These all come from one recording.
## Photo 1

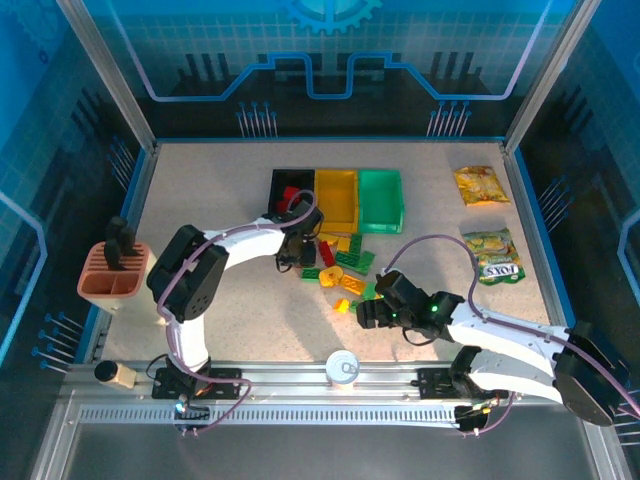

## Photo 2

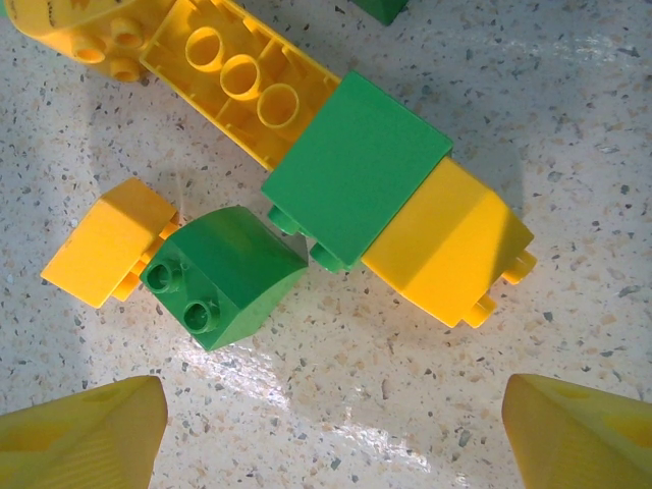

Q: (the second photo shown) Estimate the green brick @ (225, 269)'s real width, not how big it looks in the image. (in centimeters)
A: 3.8 cm
